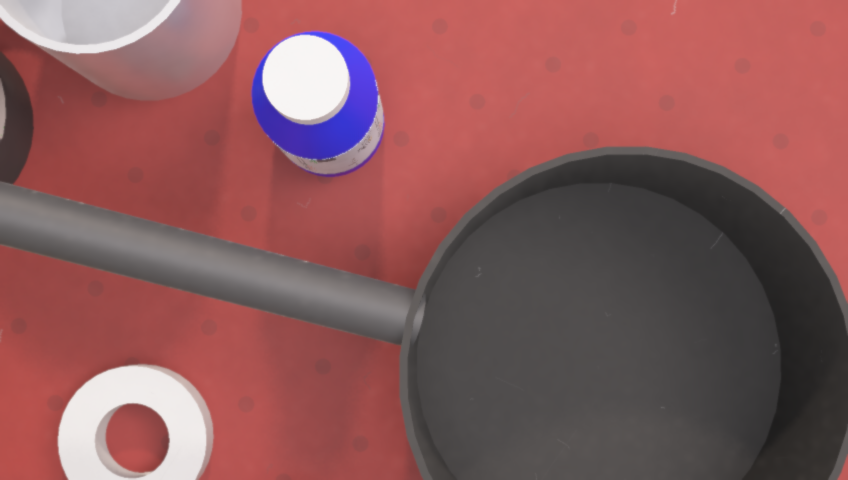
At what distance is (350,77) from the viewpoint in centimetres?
49.3

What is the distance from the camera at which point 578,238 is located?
588 mm

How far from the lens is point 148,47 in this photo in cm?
50.0

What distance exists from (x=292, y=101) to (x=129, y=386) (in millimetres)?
167

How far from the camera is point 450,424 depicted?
585 millimetres

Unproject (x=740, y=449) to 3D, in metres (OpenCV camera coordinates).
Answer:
(0.137, 0.091, 0.583)

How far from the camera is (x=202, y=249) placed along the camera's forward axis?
0.485 meters

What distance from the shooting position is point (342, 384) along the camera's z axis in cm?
59.0

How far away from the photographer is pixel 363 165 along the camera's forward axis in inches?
23.37

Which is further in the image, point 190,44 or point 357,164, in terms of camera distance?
point 357,164

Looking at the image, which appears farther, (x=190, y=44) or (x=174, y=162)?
(x=174, y=162)

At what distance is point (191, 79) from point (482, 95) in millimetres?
127

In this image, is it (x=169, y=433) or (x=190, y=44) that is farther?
(x=169, y=433)

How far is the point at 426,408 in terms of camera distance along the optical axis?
0.585m

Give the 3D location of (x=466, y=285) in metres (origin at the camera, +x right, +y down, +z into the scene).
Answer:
(0.019, 0.020, 0.587)

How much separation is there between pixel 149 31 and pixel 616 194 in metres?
0.218

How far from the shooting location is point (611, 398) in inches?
23.02

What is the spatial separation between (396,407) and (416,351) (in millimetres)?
27

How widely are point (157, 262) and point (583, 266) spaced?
0.645ft

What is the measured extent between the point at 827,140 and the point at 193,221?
0.282 m

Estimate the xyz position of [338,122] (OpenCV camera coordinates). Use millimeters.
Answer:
(-32, -43, 495)
